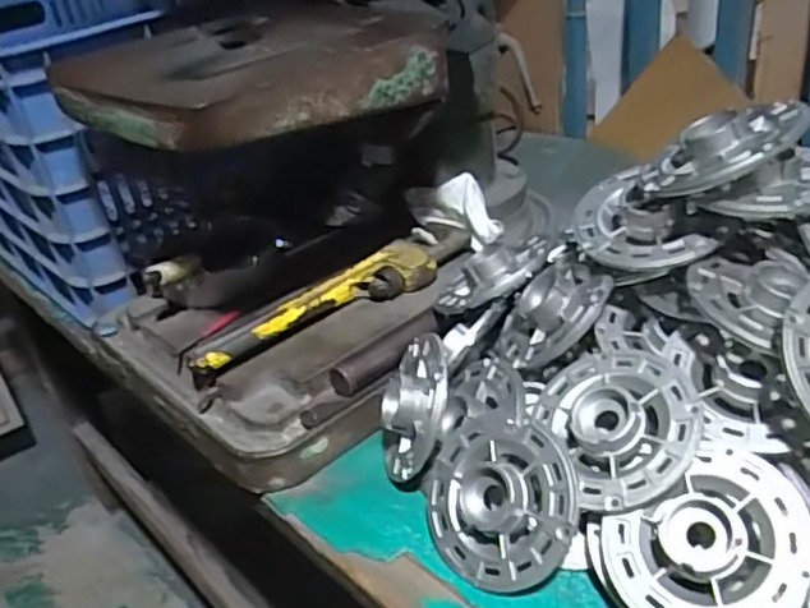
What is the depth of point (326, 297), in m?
0.652
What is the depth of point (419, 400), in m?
0.553
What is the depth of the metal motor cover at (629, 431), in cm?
47.9
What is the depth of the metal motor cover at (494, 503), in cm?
48.0
